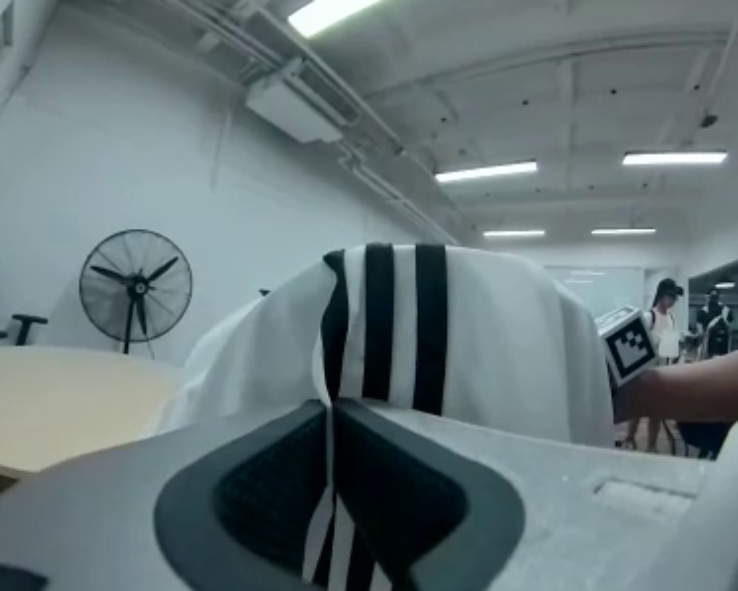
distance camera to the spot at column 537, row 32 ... 1.83m
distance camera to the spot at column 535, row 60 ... 2.06m
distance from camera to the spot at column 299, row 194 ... 3.27m
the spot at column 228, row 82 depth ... 2.20m
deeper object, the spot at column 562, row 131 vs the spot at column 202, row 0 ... the spot at column 562, row 131
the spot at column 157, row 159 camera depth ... 1.87m
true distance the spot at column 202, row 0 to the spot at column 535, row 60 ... 2.86m
